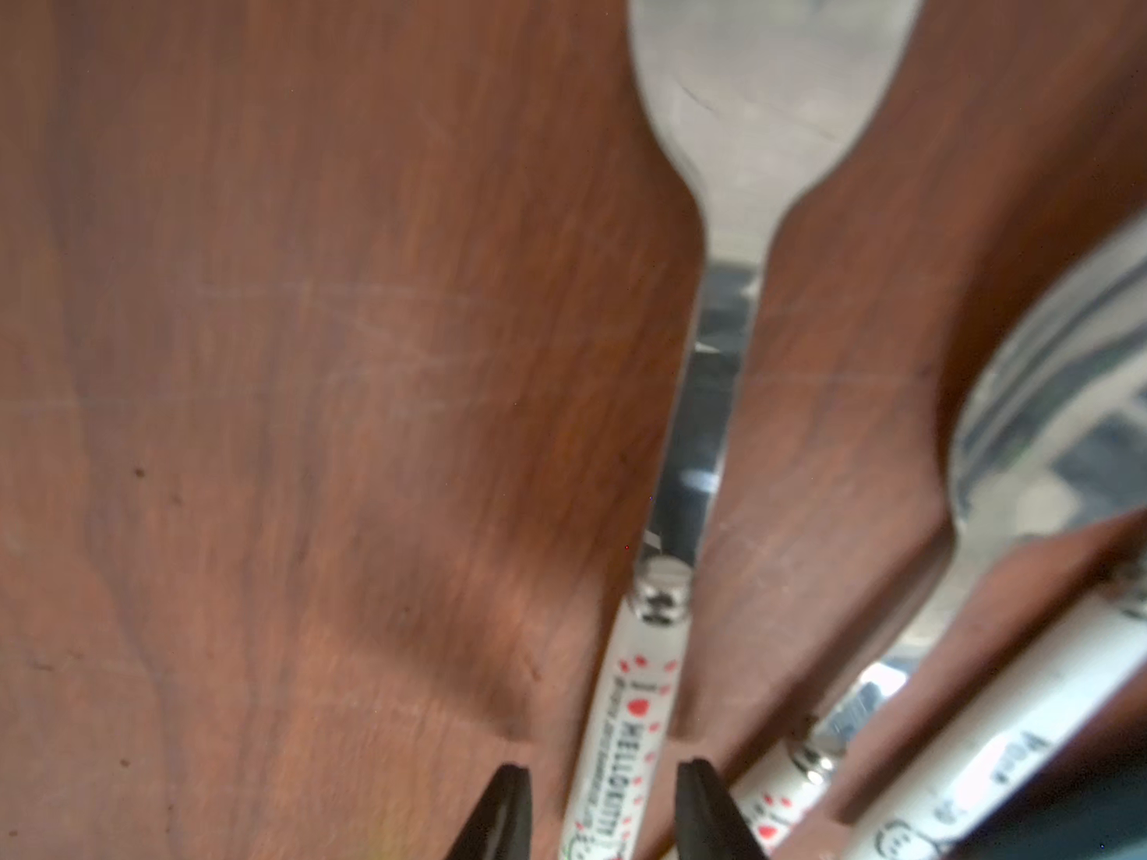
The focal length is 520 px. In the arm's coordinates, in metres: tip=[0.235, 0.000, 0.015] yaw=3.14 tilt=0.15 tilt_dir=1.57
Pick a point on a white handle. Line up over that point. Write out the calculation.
White handle: at (612, 769)
Where the gripper would land: (613, 766)
Gap right in the picture ≈ 0.000 m
Gap up in the picture ≈ 0.007 m
Picture right, in the arm's axes = (cos(yaw), sin(yaw)) = (cos(3.14), sin(3.14)) = (-1.000, 0.002)
Picture up, in the arm's axes = (-sin(yaw), cos(yaw)) = (-0.002, -1.000)
Move = gap right · picture right + gap up · picture up = 0.000 · (-1.000, 0.002) + 0.007 · (-0.002, -1.000) = (0.000, -0.007) m
Target = tip + move = (0.235, 0.000) + (0.000, -0.007) = (0.235, -0.007) m
Length of the move = √(0.000² + (-0.007)²) = 0.007 m
Lined up to begin with (within 0.02 m)? 0.007 < 0.02, so yes
